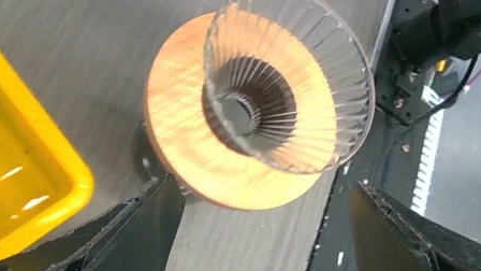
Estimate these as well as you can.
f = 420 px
The left-right offset of the yellow tray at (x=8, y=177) with respect to the end effector is 18.5 cm left.
To be level with the yellow tray, the gripper must still advance 9.0 cm.
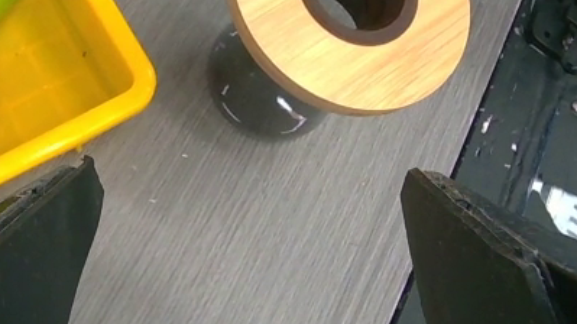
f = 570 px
The left-right offset of the yellow tray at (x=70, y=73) with respect to the end effector is 11.4 cm left.
To be level with the yellow tray, the gripper must still advance 16.0 cm.
